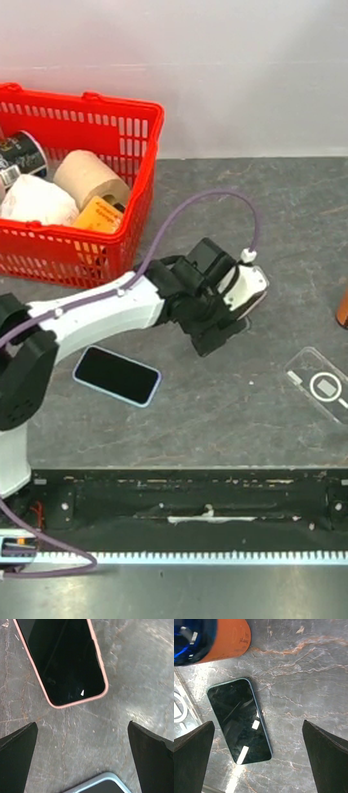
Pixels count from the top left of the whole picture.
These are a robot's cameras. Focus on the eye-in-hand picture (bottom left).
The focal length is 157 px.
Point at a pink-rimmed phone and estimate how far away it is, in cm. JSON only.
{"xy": [62, 659], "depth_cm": 17.1}
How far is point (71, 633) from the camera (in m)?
0.161
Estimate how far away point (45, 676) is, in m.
0.180
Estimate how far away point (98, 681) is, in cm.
17.5
